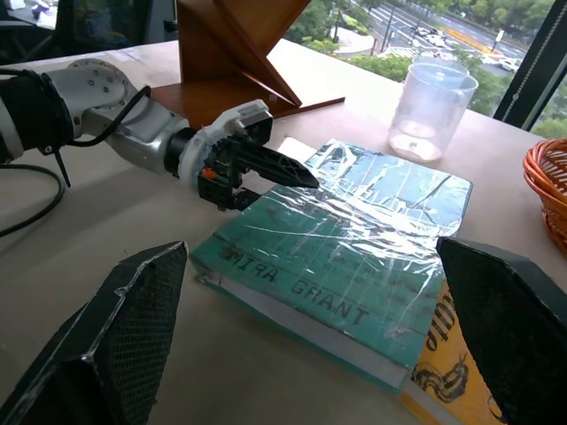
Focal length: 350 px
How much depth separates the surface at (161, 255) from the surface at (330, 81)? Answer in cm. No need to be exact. about 58 centimeters
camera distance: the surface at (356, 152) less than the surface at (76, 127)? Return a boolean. false
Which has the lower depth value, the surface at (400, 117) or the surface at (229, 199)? the surface at (229, 199)
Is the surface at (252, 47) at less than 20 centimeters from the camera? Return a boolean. false
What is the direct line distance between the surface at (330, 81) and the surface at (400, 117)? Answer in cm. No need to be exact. about 25 centimeters
